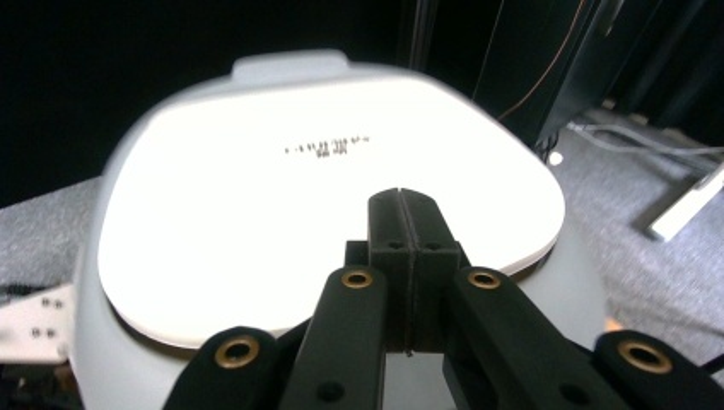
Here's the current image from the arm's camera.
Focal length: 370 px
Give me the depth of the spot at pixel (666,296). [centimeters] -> About 111.5 centimeters from the camera.
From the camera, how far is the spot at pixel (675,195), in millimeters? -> Approximately 1424 millimeters.
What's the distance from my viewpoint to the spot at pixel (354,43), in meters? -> It's about 1.361 meters away.
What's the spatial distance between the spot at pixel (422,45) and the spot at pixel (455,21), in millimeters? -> Around 136 millimeters, point to point.
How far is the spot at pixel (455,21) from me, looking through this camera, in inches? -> Its depth is about 48.4 inches.
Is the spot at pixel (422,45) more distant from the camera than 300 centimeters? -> no
